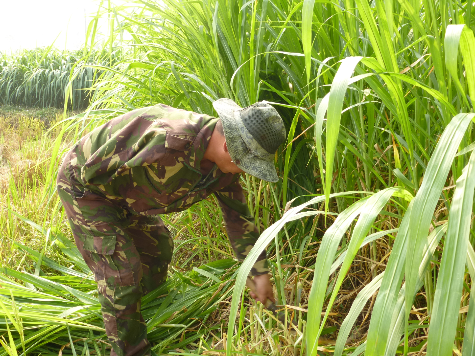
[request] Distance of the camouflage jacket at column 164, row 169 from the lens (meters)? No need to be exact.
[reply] It's 1.57 m away.
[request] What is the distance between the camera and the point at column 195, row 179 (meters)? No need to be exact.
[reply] Somewhere near 1.64 m.
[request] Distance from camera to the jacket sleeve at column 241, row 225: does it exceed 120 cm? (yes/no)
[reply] yes
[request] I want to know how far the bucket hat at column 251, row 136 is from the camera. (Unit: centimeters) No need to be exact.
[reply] The camera is 144 cm from the bucket hat at column 251, row 136.
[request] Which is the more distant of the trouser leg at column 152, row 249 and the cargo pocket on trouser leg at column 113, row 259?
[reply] the trouser leg
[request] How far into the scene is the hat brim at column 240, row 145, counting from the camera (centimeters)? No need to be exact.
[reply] The depth is 146 cm.
